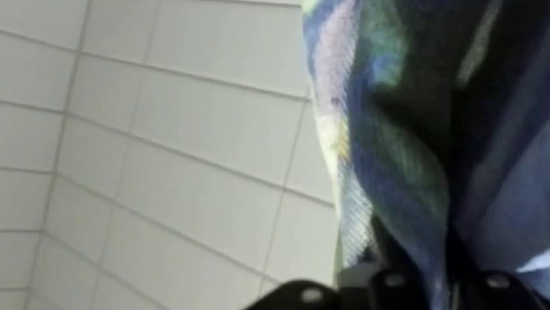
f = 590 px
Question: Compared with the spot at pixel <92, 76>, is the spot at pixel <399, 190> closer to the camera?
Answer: yes

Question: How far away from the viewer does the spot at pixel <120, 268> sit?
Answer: 62.3 cm

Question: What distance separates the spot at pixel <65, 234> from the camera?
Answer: 70.2 cm

